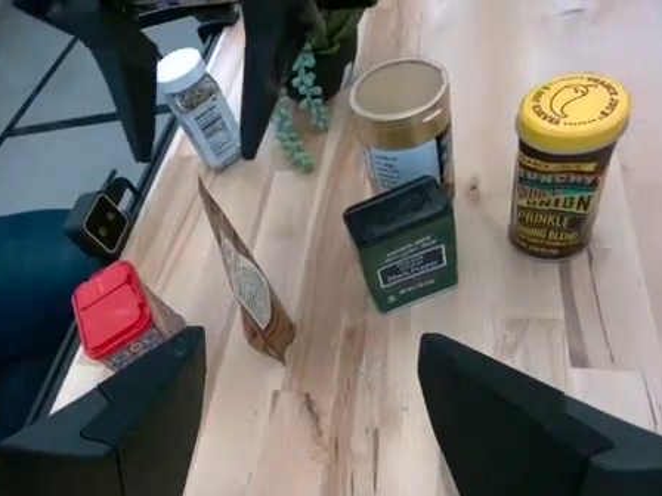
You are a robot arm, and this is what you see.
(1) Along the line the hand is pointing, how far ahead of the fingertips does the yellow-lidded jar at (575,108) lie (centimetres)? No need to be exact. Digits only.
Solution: 15
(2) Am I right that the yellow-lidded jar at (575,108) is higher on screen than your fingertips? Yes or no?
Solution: Yes
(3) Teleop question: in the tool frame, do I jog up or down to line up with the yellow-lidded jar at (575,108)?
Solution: up
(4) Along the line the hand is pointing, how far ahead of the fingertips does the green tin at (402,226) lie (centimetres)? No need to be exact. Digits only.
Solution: 16
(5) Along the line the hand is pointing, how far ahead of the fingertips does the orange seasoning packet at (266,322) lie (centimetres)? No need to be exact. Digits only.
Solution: 17
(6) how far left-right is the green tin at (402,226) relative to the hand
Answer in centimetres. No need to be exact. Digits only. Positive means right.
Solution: 6
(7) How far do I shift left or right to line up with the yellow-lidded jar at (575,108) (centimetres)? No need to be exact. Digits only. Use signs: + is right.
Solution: 14
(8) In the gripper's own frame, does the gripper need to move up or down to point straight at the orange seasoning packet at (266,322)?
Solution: down
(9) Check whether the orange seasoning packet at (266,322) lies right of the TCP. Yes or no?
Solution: No
